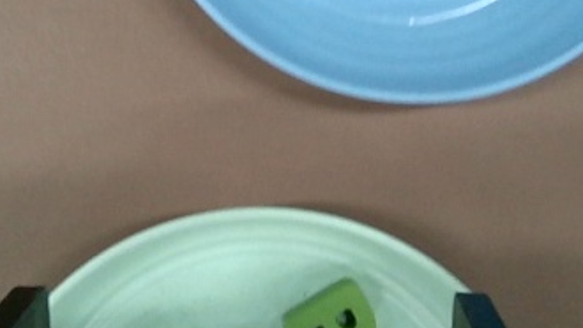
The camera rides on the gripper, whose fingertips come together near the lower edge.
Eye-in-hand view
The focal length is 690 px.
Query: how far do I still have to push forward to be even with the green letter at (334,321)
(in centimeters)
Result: Roughly 7.4 cm
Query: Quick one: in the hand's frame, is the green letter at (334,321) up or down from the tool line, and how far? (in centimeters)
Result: Down 3.5 cm
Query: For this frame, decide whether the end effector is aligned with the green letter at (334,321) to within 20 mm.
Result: Nope
